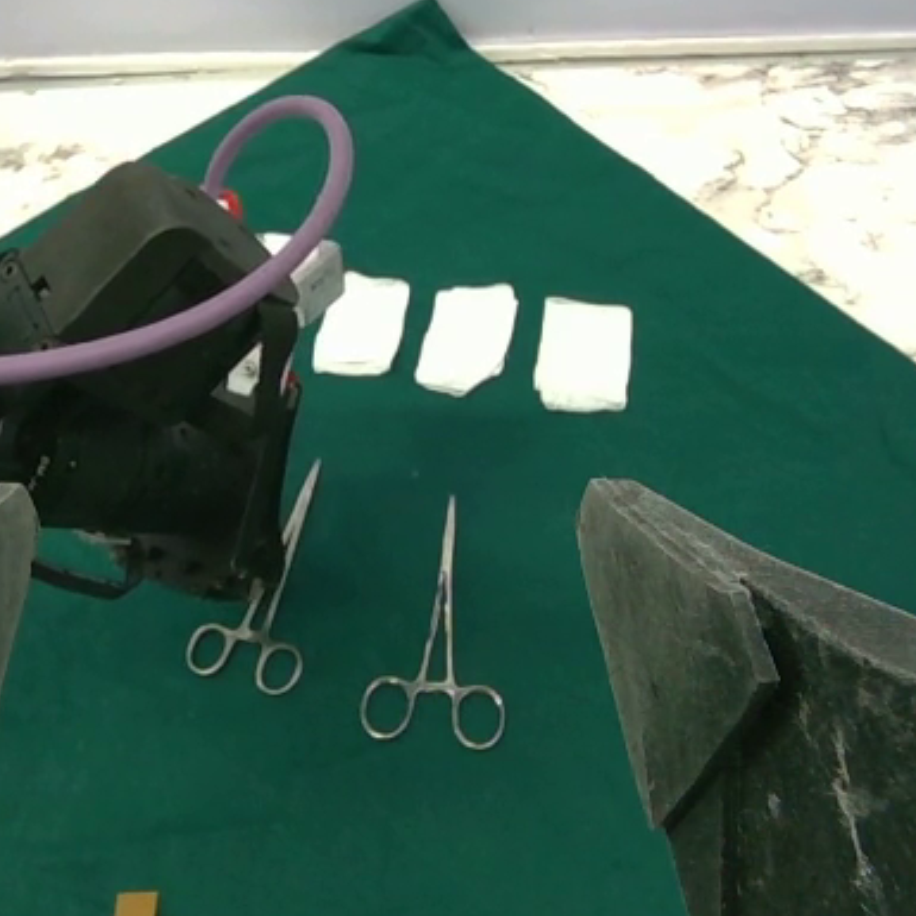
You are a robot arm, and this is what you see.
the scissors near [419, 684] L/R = Right
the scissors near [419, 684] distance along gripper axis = 89 millimeters
